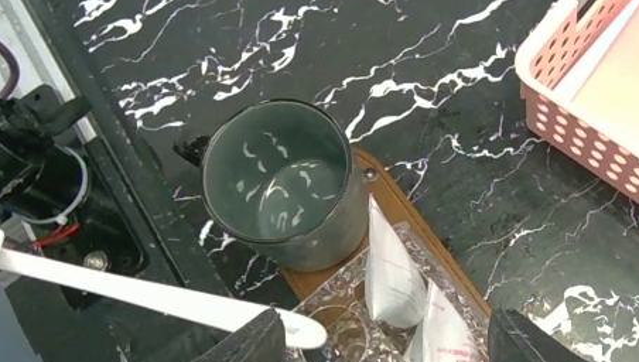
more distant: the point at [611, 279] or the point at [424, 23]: the point at [424, 23]
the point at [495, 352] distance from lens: 12.7 cm
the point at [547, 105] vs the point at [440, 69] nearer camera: the point at [547, 105]
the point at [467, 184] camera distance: 44.3 cm
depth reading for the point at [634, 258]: 39.3 cm
